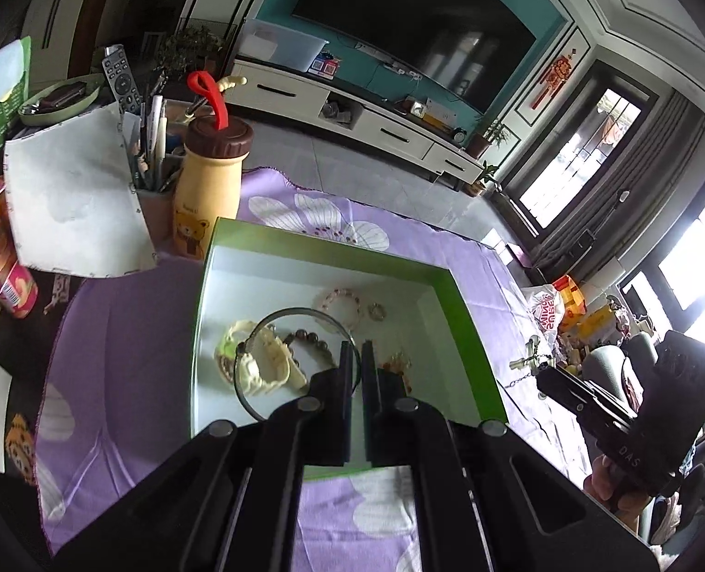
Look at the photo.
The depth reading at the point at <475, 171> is 2.1m.
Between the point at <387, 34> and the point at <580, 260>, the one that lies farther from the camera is the point at <580, 260>.
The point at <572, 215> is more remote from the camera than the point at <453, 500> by 1.8m.
